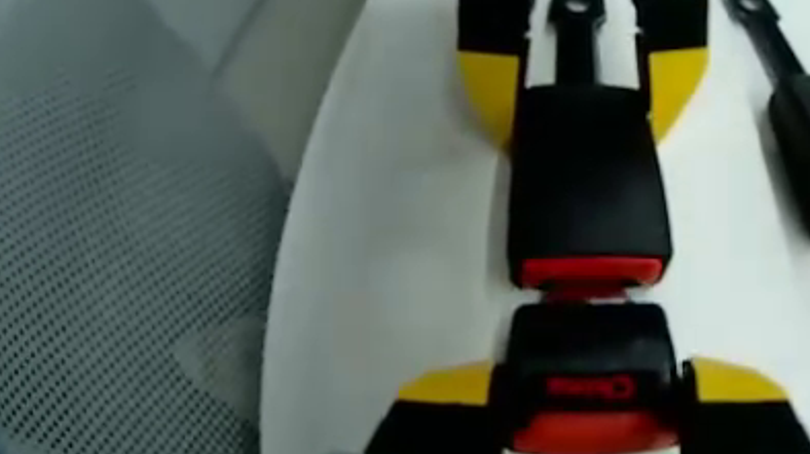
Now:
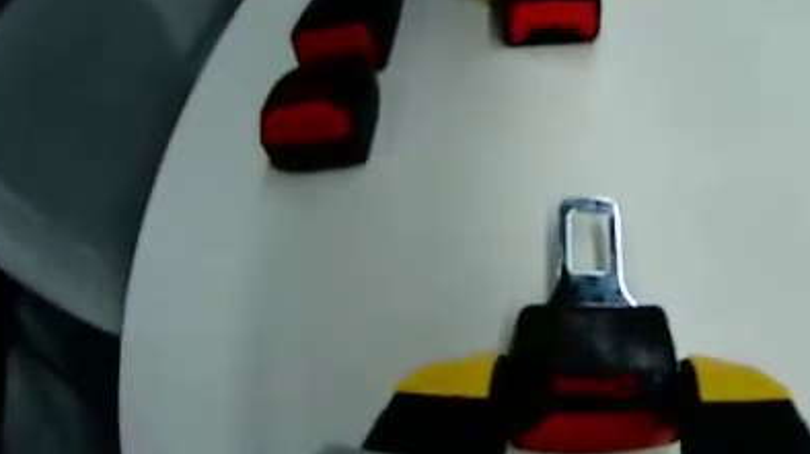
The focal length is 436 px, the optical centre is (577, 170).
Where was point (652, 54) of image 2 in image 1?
out of view
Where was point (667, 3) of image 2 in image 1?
out of view
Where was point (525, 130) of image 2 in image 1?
out of view
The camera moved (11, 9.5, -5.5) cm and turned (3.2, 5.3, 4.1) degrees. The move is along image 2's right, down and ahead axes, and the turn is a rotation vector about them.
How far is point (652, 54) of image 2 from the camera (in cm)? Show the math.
Same point in image 1: out of view, so can't triangulate
Estimated depth ≈ 22.3 cm
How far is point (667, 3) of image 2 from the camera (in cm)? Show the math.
Same point in image 1: out of view, so can't triangulate
Estimated depth ≈ 25.2 cm
